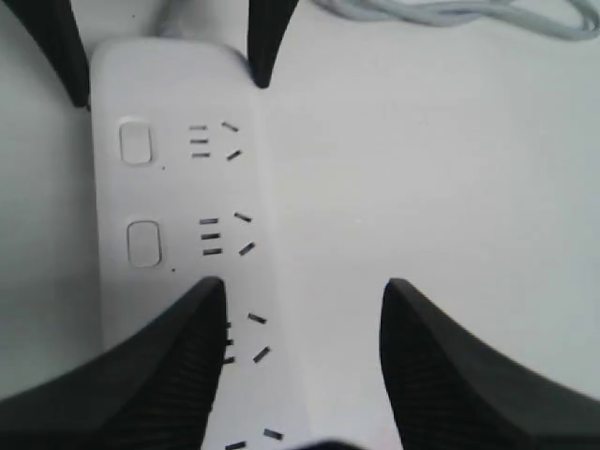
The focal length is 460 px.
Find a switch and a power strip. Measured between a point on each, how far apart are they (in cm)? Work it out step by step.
Switch: at (142, 233), depth ≈ 17.9 cm
Power strip: at (182, 210), depth ≈ 18.7 cm
Gap in the image plane ≈ 1.6 cm
Depth gap = 18.7 − 17.9 = 0.8 cm
Distance = √(gap in the image plane² + depth gap²) = √(1.6² + 0.8²) = 1.8 cm
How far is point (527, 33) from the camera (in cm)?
34.0
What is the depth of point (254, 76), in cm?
21.5
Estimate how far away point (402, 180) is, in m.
0.266
